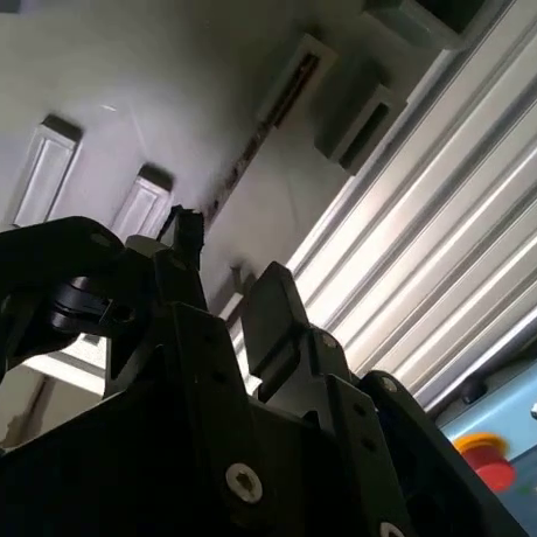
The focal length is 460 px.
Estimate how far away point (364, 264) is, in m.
0.255
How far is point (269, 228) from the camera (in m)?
0.235
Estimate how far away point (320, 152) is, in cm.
21.6
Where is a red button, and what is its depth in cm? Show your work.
Pixel: (485, 458)
Edge pixels: (476, 447), (509, 487)
Size in the image = √((509 − 476)² + (487 − 447)²) = 52 px
Physical size ≈ 2.9 cm
Distance from the camera = focal length × physical size / size in the image = 460 × 2.9 / 52 = 25.7 cm
